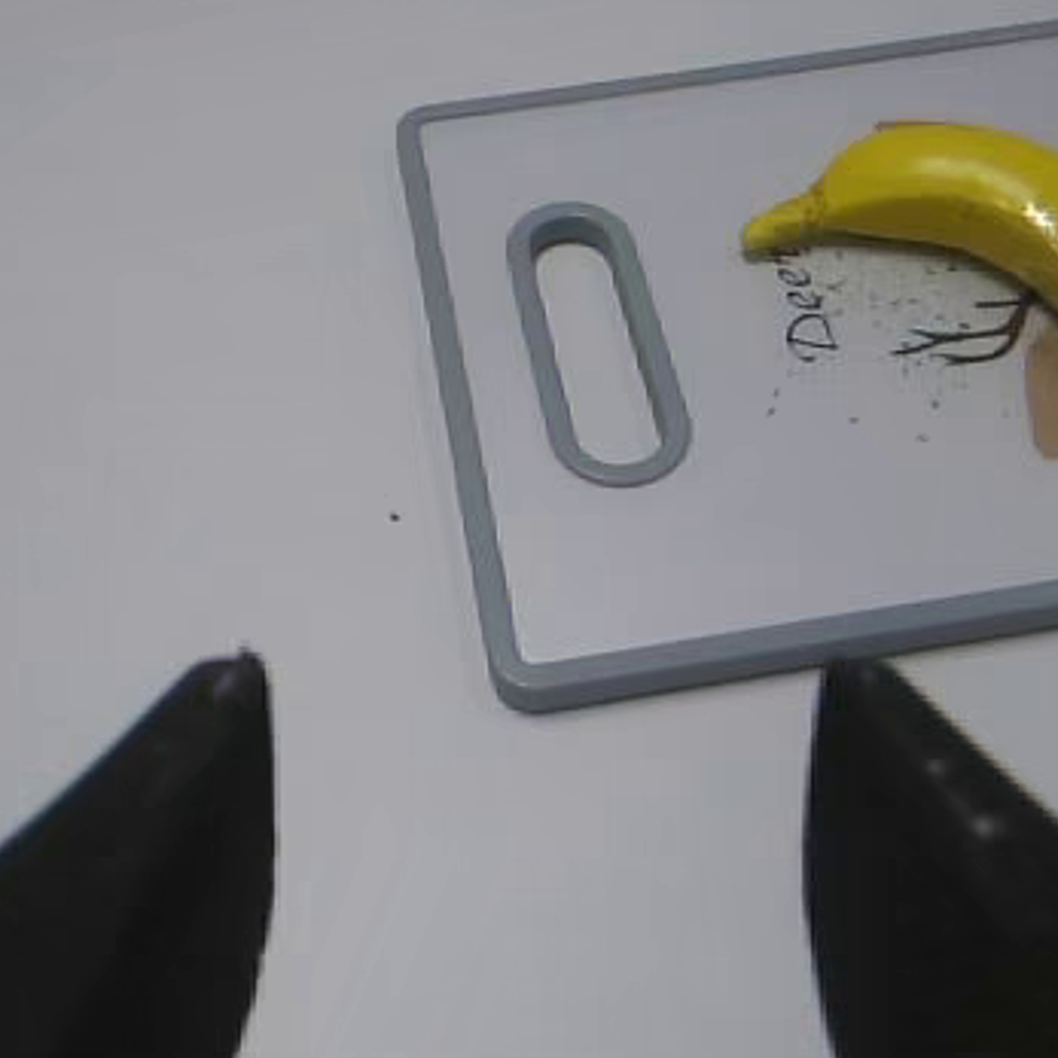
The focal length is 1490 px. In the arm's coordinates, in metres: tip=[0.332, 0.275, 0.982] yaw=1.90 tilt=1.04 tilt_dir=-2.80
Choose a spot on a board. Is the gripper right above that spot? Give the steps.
Board: at (538, 602)
Going straight down, the gripper lands: below the picture
Gap right in the picture ≈ -0.001 m
Gap up in the picture ≈ 0.148 m
Picture right, in the arm's axes = (cos(yaw), sin(yaw)) = (cos(1.90), sin(1.90)) = (-0.323, 0.946)
Picture up, in the arm's axes = (-sin(yaw), cos(yaw)) = (-0.946, -0.323)
Move = gap right × picture right + gap up × picture up = -0.001 × (-0.323, 0.946) + 0.148 × (-0.946, -0.323) = (-0.140, -0.049) m
New position = tip + move = (0.332, 0.275) + (-0.140, -0.049) = (0.192, 0.226) m
Length of the move = √((-0.140)² + (-0.049)²) = 0.148 m
Lined up (within 0.02 m)? 0.148 ≥ 0.02, so no
